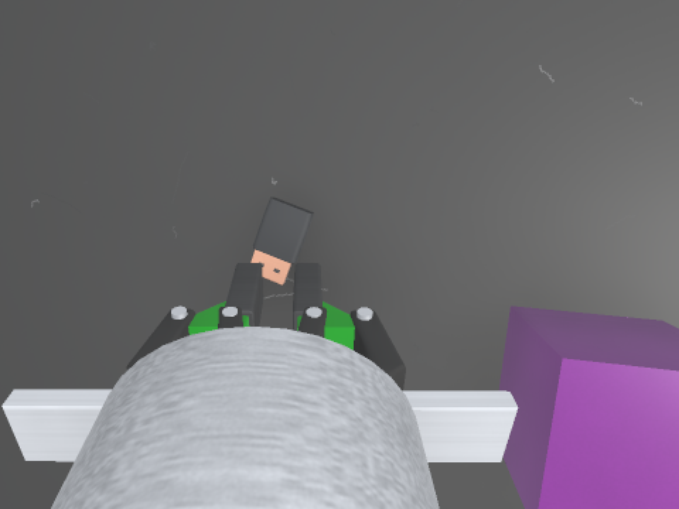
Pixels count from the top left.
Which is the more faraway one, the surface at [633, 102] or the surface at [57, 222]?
The surface at [57, 222]
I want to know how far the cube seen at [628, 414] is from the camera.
120 millimeters
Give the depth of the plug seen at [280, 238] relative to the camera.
164 millimeters
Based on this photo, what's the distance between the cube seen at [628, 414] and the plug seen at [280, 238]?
113 millimeters
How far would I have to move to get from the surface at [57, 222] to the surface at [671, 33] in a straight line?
225 millimeters
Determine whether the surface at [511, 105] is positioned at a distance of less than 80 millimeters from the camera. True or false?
False
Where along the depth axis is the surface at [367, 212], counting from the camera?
167 millimeters
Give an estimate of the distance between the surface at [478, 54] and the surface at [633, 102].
51 millimeters
